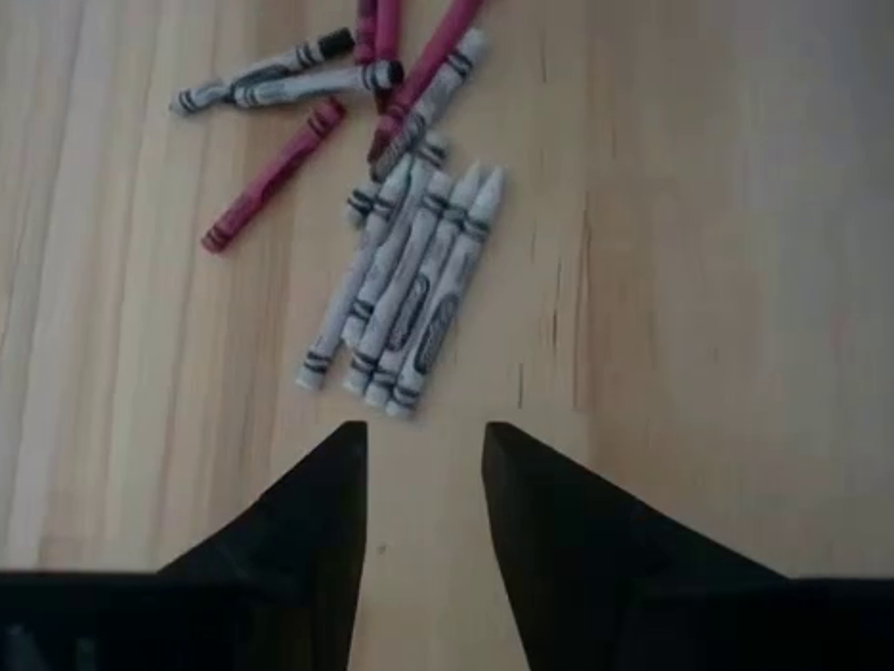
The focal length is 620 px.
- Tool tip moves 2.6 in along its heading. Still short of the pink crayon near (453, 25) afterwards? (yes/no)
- yes
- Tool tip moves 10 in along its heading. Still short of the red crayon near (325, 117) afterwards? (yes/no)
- no
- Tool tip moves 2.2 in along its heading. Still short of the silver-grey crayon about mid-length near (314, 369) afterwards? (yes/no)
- yes
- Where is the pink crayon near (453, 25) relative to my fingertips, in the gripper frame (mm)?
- The hand-frame displacement from the fingertips to the pink crayon near (453, 25) is 18 mm right, 88 mm up and 156 mm forward.
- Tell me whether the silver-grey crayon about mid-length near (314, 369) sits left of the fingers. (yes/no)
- yes
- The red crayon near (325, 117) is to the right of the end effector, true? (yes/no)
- no
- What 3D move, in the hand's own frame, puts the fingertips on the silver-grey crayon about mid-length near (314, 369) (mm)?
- In the gripper's frame, the offset from the fingertips to the silver-grey crayon about mid-length near (314, 369) is 32 mm left, 29 mm down and 110 mm forward.
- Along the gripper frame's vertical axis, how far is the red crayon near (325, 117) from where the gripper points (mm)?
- The up/down offset of the red crayon near (325, 117) from the tool axis, in the gripper's own frame, is 57 mm up.
